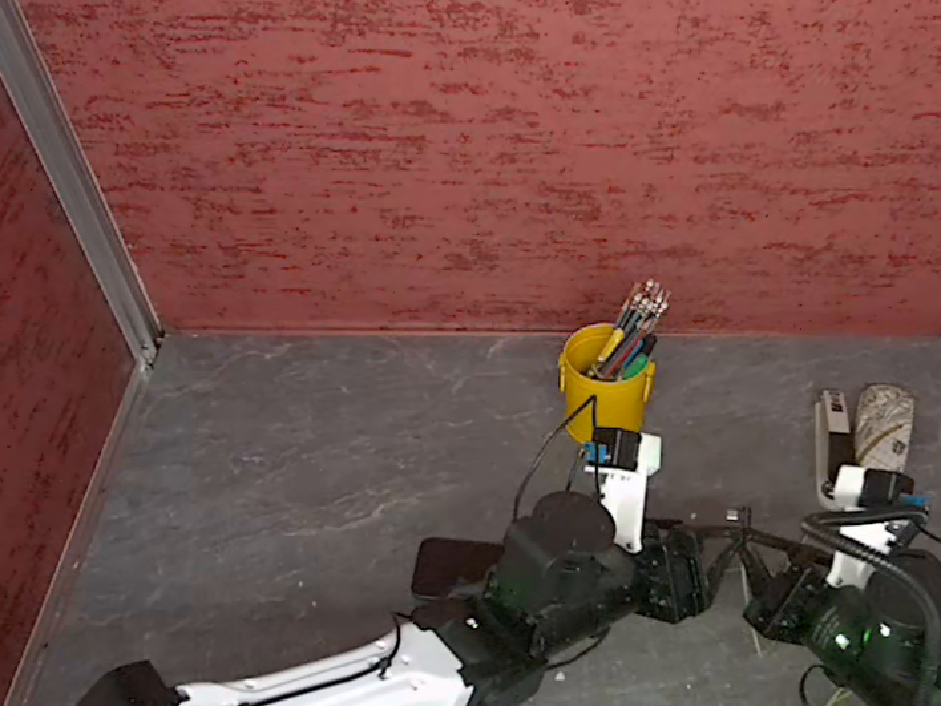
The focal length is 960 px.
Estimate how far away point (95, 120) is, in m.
1.034
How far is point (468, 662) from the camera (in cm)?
60.8
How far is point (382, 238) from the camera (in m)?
1.151
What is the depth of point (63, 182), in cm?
106.0
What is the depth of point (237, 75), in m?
0.988
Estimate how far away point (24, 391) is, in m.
0.995
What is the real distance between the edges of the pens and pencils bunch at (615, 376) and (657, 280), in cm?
11.5
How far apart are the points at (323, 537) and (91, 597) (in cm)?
24.9
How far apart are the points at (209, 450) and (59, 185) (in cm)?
33.3
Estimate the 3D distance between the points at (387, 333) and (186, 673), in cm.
50.0
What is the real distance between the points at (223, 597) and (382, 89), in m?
0.549
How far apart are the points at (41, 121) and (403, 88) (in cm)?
37.8
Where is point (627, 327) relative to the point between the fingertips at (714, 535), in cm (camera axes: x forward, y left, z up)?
24.3, 5.6, 19.8
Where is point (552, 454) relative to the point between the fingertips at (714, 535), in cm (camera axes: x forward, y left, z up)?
33.1, 13.9, 5.9
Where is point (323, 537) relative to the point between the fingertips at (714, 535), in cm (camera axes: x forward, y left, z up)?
24.7, 38.7, -3.0
